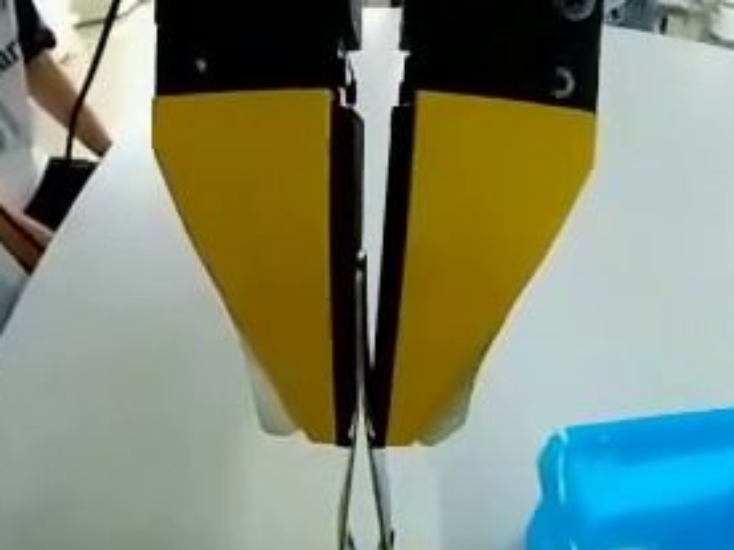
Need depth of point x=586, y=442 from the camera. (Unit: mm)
~140 mm
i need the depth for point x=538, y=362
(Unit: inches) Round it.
~9 in
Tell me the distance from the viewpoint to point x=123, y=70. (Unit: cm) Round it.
~261 cm
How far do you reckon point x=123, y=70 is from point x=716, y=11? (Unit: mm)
~3130 mm
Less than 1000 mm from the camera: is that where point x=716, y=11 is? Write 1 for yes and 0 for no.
0
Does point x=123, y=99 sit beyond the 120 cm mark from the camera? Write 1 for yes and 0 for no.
1
